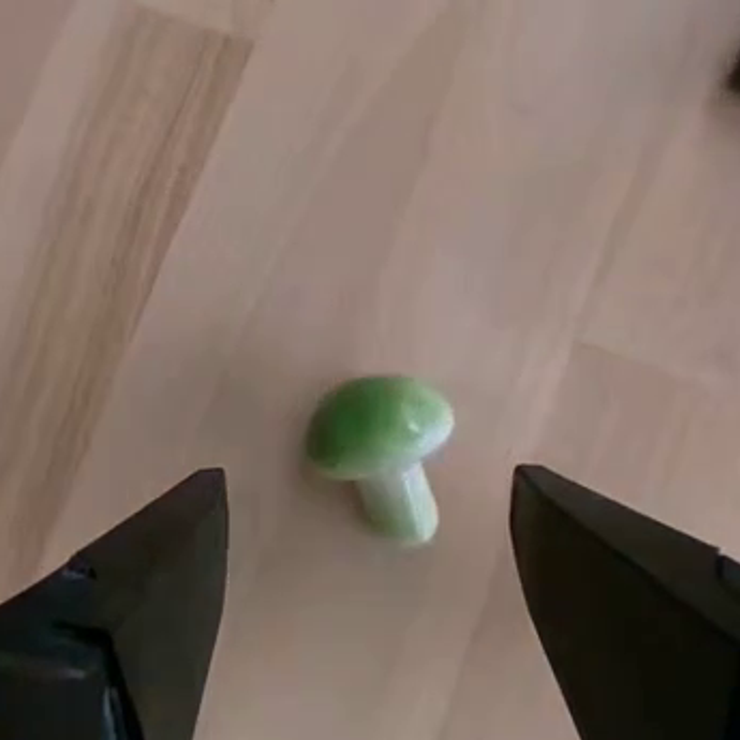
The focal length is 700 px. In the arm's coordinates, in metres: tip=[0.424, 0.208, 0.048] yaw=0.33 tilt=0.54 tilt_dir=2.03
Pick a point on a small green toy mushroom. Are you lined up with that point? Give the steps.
Small green toy mushroom: pixel (378, 449)
Where the gripper would land: (357, 507)
Error right in the image: about 0.005 m
Error up in the image: about 0.011 m
Image right, in the arm's axes = (cos(yaw), sin(yaw)) = (cos(0.33), sin(0.33)) = (0.946, 0.324)
Image up, in the arm's axes = (-sin(yaw), cos(yaw)) = (-0.324, 0.946)
Move = error right * image right + error up * image up = 0.005 * (0.946, 0.324) + 0.011 * (-0.324, 0.946) = (0.001, 0.012) m
New position = tip + move = (0.424, 0.208) + (0.001, 0.012) = (0.425, 0.220) m
Distance to move = sqrt(0.001^2 + 0.012^2) = 0.012 m
Lined up (within 0.02 m)? 0.012 < 0.02, so yes
